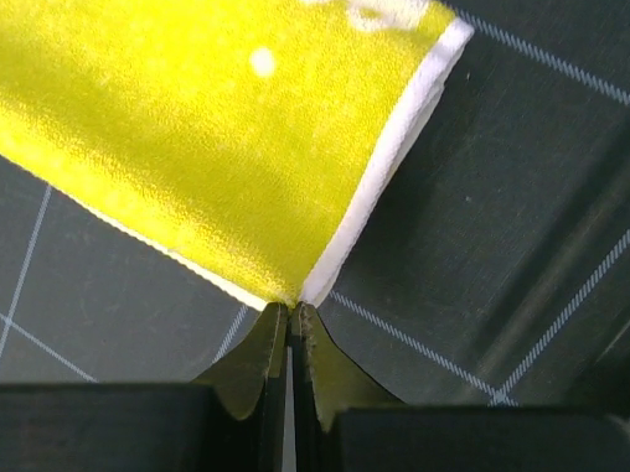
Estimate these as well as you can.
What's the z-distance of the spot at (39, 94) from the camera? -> Roughly 17.5 cm
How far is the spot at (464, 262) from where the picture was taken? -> Roughly 17.9 cm
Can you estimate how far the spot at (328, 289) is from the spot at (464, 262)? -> Roughly 5.5 cm
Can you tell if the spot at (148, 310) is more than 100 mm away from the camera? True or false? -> True
